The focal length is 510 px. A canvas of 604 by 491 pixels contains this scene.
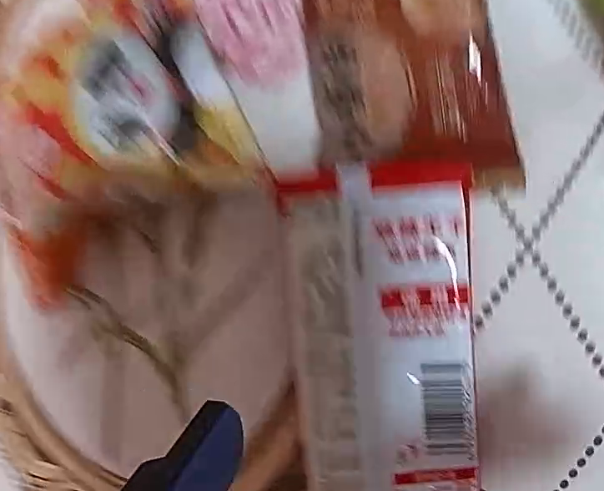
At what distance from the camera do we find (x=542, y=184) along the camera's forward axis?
0.462ft

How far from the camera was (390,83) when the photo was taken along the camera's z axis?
0.459 feet

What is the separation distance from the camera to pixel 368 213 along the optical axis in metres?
0.142

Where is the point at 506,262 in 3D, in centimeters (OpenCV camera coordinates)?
(6.0, 0.5, 14.2)

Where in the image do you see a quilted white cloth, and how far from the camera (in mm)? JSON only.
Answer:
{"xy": [588, 330], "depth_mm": 139}

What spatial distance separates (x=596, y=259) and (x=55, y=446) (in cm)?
19.3

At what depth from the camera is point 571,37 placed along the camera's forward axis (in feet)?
0.453

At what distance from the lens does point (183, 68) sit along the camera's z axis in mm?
146

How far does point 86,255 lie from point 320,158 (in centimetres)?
8.3

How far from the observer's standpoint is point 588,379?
5.44 inches

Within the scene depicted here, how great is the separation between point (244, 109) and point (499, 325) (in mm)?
98

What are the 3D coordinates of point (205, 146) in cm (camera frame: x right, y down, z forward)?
(-2.9, -2.8, 14.7)

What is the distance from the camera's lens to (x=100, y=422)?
155 mm

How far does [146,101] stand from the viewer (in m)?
0.148

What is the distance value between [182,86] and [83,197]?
0.046 meters
